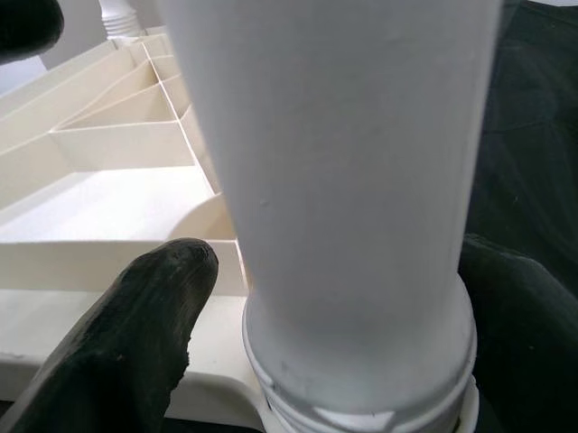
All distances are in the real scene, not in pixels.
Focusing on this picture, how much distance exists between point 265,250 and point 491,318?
44 mm

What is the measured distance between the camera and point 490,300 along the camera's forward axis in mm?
68

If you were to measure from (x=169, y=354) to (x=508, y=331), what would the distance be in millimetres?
61

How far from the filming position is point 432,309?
0.197 ft

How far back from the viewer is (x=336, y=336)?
60mm

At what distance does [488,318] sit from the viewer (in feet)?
0.221

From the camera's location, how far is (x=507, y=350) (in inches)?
2.53

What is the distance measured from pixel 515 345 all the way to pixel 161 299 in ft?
0.208

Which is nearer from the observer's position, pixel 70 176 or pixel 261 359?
pixel 261 359

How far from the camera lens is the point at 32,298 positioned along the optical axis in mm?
189

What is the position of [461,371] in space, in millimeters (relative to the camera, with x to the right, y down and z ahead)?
(31, 28, 65)

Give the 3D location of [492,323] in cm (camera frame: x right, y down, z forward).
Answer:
(3.7, 2.1, 6.7)

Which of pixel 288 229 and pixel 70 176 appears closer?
pixel 288 229

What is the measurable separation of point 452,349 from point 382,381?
0.55 inches

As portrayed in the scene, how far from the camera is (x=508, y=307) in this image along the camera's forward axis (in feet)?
0.213

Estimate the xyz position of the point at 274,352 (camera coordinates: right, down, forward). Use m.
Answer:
(-0.003, 0.026, 0.068)

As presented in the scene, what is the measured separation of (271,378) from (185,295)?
2.4 centimetres

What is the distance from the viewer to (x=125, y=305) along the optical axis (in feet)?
0.207

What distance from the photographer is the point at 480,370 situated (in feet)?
0.226

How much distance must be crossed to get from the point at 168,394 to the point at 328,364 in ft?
0.103
